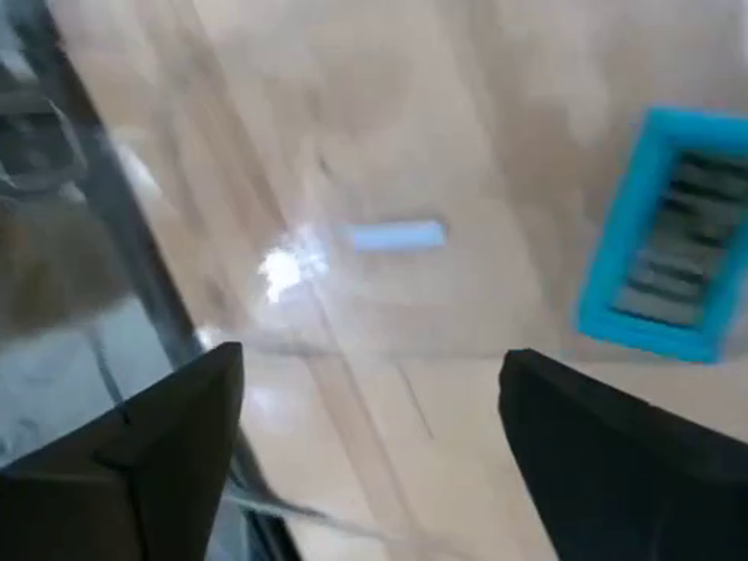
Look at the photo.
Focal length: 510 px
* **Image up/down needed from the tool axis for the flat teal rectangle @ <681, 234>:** up
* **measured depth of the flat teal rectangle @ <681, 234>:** 14.3 cm
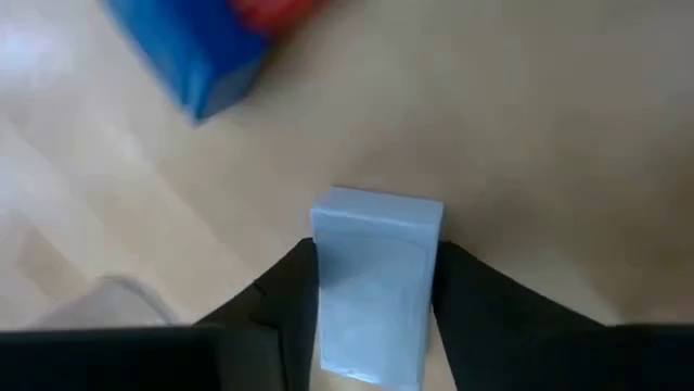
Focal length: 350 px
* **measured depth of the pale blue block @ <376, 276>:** 9.0 cm
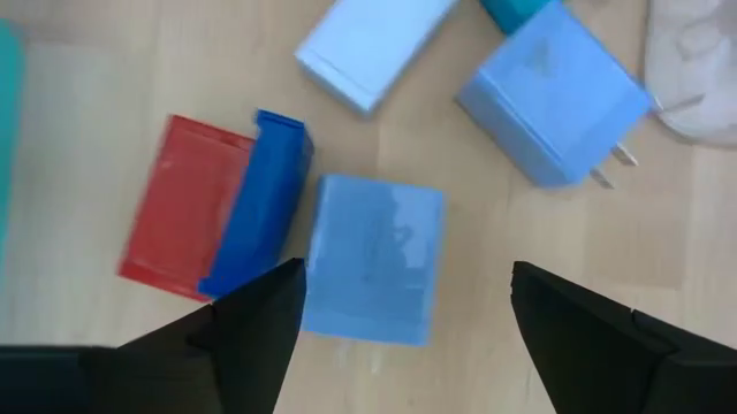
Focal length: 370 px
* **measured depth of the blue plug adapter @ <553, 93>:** 13.1 cm
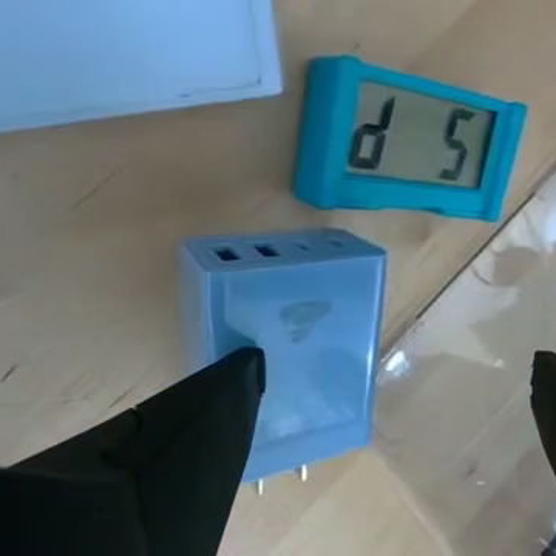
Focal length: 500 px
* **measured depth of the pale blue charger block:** 10.9 cm
